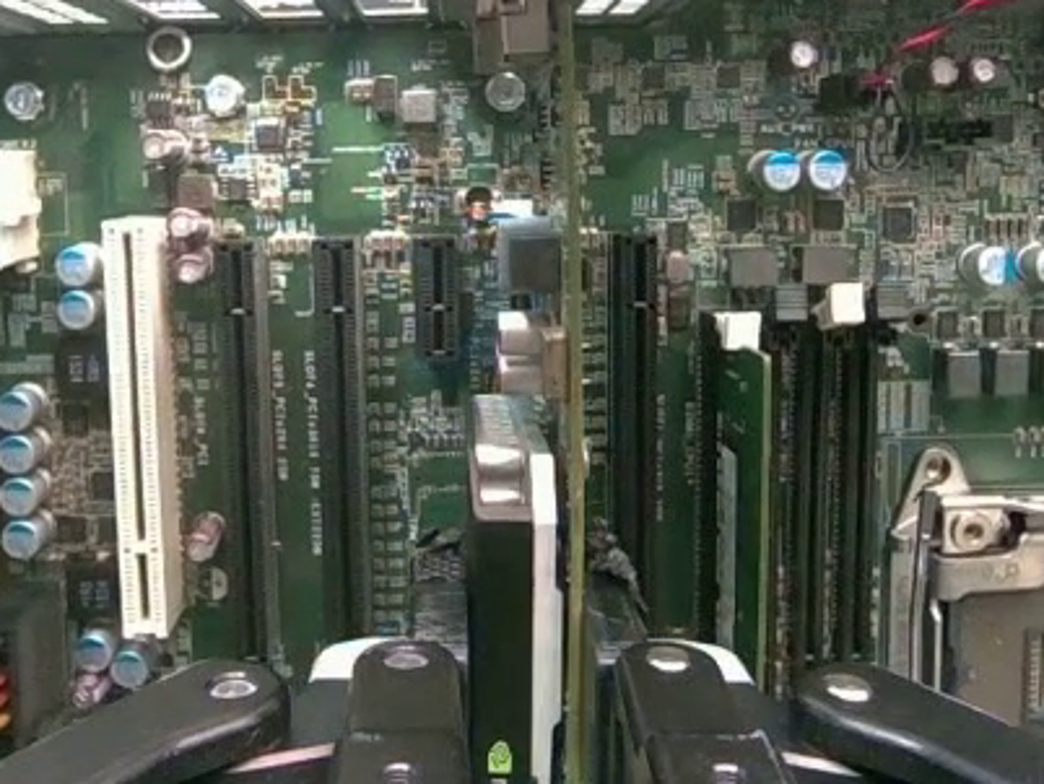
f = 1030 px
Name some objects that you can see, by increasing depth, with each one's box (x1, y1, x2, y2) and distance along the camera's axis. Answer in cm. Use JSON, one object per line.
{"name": "white pci slot", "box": [101, 215, 184, 639], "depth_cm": 20.3}
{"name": "blue silver capacitor", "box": [55, 241, 104, 288], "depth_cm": 20.9}
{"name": "blue silver capacitor", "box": [57, 288, 101, 332], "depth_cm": 20.9}
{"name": "black pcie slot", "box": [216, 241, 283, 659], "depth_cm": 21.0}
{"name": "blue silver capacitor", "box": [0, 511, 57, 561], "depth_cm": 21.2}
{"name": "black pcie slot", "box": [413, 236, 462, 363], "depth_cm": 21.2}
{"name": "black pcie slot", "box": [608, 234, 657, 589], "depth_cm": 21.2}
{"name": "black pcie slot", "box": [312, 239, 374, 639], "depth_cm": 21.3}
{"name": "blue silver capacitor", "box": [73, 626, 119, 672], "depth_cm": 21.5}

